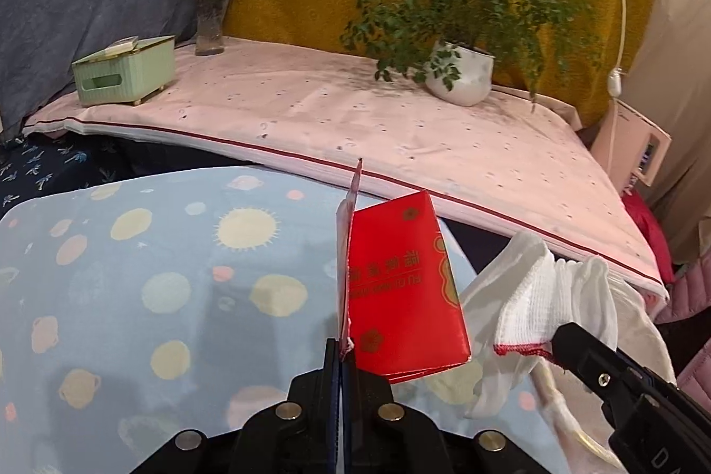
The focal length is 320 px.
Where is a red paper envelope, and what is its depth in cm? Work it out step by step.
Location: (405, 314)
Opposite edges: (347, 302), (451, 276)
Span in pixels = √((451 − 347)² + (302 − 276)²) = 107 px
True span ≈ 4.6 cm
Depth = focal length × true span / span in pixels = 320 × 4.6 / 107 = 13.8 cm
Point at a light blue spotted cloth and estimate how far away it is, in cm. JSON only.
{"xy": [118, 316], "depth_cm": 23.3}
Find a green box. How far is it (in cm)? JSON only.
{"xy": [129, 69], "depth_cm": 39.9}
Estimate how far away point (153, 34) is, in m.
0.728
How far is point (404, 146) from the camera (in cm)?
42.7
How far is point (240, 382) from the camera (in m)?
0.215
